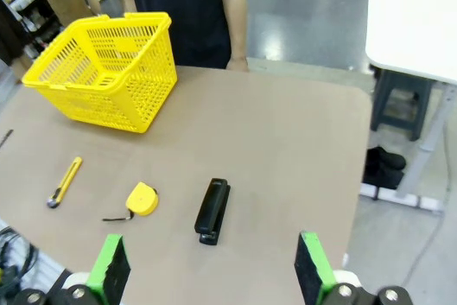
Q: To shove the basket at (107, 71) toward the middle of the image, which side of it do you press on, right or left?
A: left
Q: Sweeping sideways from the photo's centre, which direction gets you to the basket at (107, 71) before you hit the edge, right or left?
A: left
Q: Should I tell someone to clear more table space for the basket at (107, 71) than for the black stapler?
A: yes
